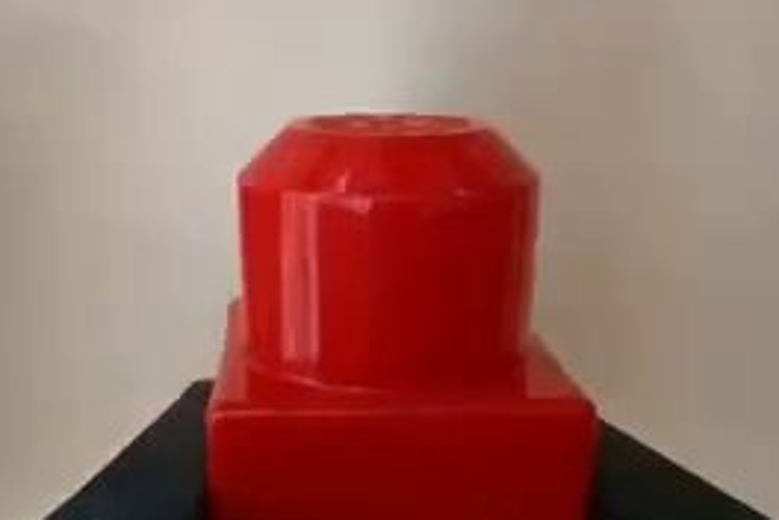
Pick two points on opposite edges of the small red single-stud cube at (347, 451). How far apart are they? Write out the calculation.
Actual size: about 3.1 cm
Opposite edges: (211, 450), (591, 455)
Size in the image = sqrt((591 - 211)^2 + (455 - 450)^2) = 380 px
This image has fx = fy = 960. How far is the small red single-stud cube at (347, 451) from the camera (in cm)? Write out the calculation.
Depth = focal length * actual size / size in the image = 960 * 3.1 / 380 = 7.8 cm
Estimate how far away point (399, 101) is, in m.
0.18
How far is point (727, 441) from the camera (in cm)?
17.8
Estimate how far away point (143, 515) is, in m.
0.07
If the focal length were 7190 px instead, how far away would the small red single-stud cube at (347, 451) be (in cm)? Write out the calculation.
Depth = focal length * actual size / size in the image = 7190 * 3.1 / 380 = 58.7 cm
